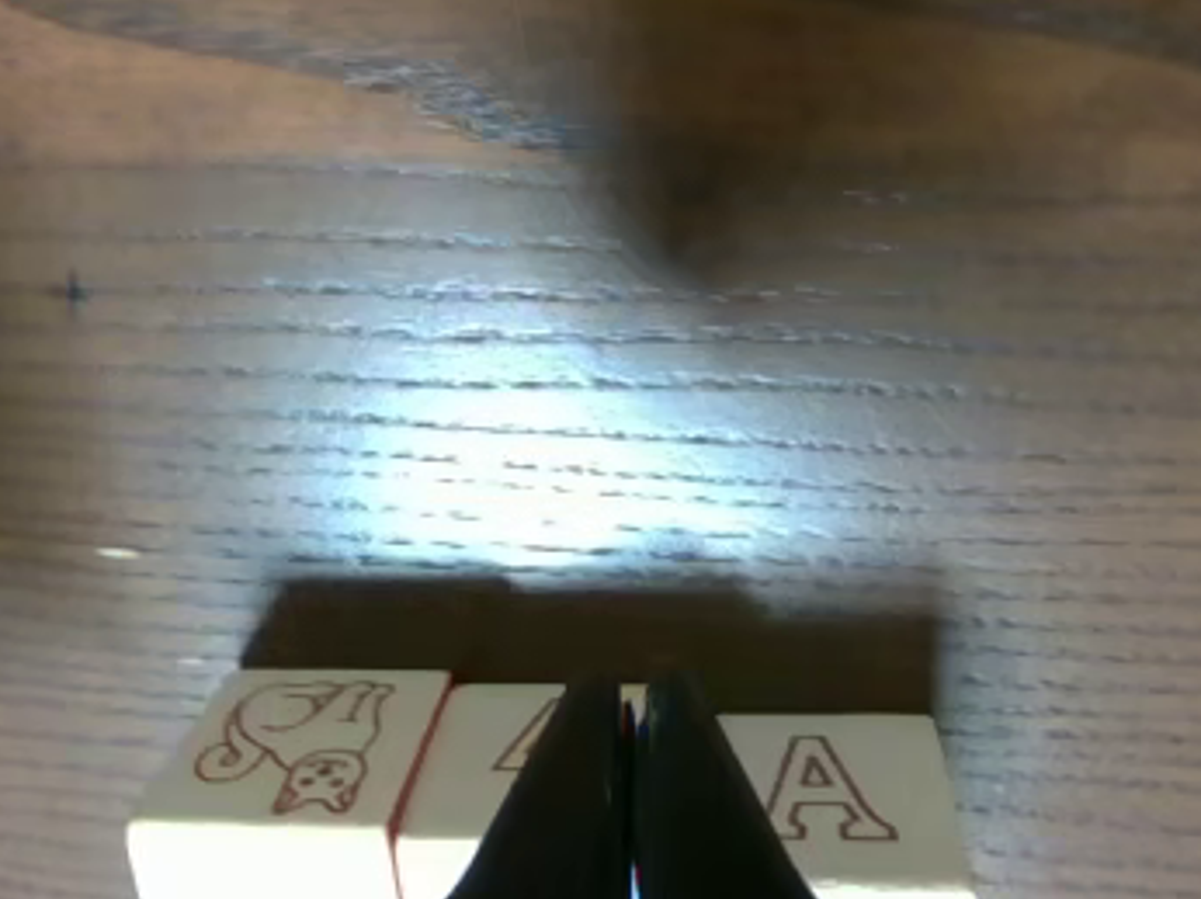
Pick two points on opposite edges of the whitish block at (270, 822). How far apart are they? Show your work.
Physical span: about 2.9 cm
Edge pixels: (130, 822), (390, 822)
Span in the image = 390 - 130 = 260 px
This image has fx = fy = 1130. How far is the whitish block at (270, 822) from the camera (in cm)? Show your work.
Depth = focal length * physical span / span in the image = 1130 * 2.9 / 260 = 12.6 cm
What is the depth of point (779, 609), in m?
0.138
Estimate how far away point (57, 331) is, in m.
0.137
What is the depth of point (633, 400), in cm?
13.1
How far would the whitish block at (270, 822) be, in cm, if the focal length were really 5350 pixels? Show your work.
Depth = focal length * physical span / span in the image = 5350 * 2.9 / 260 = 59.7 cm
